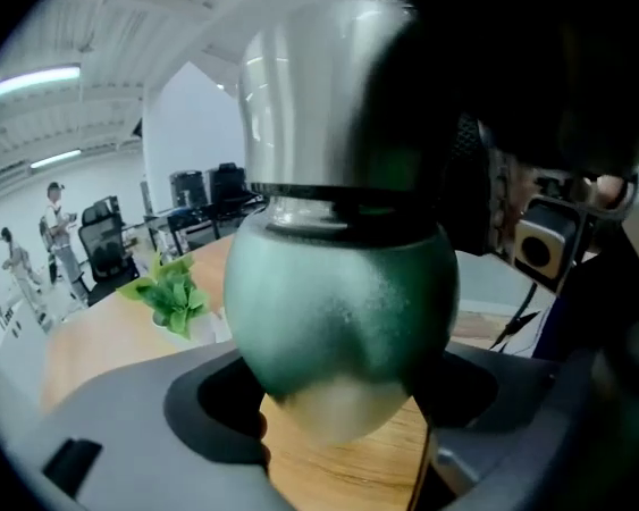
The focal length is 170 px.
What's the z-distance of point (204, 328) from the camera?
10.3in.
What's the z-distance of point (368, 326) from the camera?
2.4in.
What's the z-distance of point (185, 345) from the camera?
9.7in.
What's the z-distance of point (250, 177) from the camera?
2.9in.
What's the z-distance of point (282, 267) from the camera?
2.5in.
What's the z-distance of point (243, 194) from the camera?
127.6in.
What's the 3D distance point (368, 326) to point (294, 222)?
2.0in.
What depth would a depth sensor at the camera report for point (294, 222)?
2.7in.
